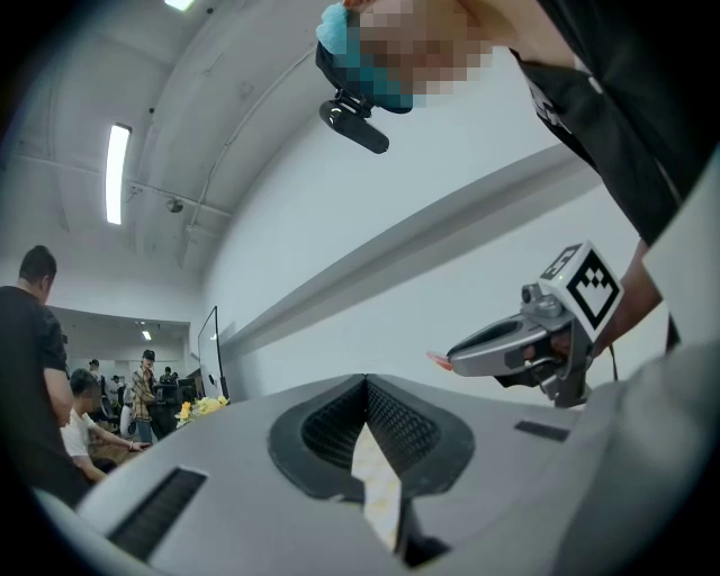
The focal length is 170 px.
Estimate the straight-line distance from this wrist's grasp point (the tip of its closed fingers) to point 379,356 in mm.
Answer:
643

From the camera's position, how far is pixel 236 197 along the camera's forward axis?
1.63m

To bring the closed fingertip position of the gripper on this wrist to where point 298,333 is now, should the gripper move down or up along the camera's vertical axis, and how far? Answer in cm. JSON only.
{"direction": "down", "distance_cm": 22.7}

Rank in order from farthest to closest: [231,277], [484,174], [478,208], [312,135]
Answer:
[231,277] → [312,135] → [478,208] → [484,174]

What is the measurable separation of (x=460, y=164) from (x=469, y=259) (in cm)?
33.7

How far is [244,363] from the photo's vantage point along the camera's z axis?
1423 millimetres

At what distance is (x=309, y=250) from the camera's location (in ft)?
2.56

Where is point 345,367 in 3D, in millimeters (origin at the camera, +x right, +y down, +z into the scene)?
(-79, 388, 787)

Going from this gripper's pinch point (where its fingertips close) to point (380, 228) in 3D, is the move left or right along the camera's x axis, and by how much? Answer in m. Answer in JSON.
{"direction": "right", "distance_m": 0.059}

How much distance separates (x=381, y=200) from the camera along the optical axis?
60.1 centimetres

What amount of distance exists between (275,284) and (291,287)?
18.0 centimetres

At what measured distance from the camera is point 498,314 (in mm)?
488

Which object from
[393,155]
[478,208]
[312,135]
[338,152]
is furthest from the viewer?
[312,135]

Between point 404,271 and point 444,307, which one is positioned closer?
point 444,307

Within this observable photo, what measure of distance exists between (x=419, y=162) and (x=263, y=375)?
67.43 inches

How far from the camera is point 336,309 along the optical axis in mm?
852

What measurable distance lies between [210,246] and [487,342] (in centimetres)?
325.5

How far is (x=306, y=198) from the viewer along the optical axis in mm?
877

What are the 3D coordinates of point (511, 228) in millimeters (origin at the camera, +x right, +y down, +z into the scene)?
(545, -218, 483)

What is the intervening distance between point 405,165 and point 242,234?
155.7 centimetres

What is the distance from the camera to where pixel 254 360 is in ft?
4.26

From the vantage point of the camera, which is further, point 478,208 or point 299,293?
point 299,293

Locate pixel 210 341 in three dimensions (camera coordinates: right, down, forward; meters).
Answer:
(-1.318, 0.464, 1.159)

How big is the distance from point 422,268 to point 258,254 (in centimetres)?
110.7

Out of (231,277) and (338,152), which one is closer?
(338,152)

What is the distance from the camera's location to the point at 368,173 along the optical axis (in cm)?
65.8

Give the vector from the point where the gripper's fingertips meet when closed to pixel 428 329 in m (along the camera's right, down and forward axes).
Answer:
(0.243, 0.101, 0.502)
